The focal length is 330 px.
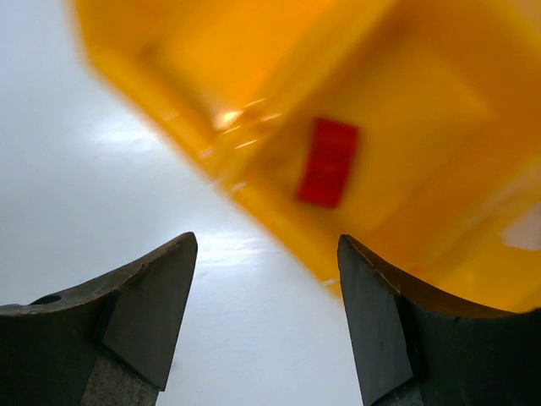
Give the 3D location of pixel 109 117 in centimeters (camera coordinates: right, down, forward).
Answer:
(-13.0, -6.4, 25.5)

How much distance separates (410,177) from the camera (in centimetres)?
24.2

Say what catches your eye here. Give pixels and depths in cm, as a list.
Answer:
- orange tray (439, 101): 23.1 cm
- red brick (328, 162): 22.6 cm

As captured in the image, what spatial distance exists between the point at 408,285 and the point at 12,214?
0.32 metres

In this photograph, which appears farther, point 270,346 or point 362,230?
point 270,346

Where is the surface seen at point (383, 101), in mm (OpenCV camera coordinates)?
(75, -71, 234)

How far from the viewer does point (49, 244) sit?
0.28 meters

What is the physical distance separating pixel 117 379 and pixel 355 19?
6.65 inches

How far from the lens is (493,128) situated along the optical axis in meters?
0.22

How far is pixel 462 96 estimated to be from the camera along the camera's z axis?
0.750 ft

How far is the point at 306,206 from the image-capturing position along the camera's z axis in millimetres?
251

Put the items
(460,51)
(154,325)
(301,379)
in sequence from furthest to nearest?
(301,379) → (460,51) → (154,325)

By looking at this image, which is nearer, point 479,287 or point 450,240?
point 450,240

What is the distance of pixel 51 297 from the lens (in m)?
0.08

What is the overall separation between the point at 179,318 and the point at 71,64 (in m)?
0.23

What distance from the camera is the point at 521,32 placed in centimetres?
15.1

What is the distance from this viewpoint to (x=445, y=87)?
0.23 metres

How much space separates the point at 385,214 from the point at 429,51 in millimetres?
117
